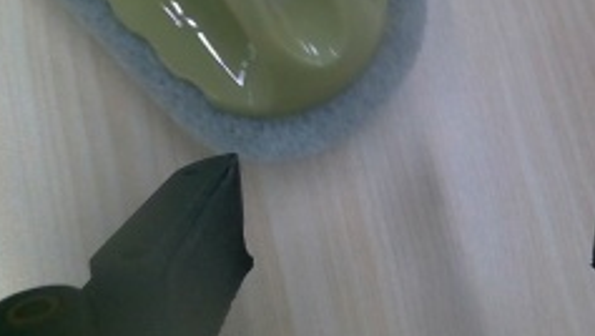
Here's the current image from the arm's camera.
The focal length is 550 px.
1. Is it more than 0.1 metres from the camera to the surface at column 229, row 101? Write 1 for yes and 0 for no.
1
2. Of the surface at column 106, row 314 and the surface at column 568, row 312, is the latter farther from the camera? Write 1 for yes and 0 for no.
1
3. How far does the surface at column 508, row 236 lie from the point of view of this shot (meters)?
~0.166 metres.
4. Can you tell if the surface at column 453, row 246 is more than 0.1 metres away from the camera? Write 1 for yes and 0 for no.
1
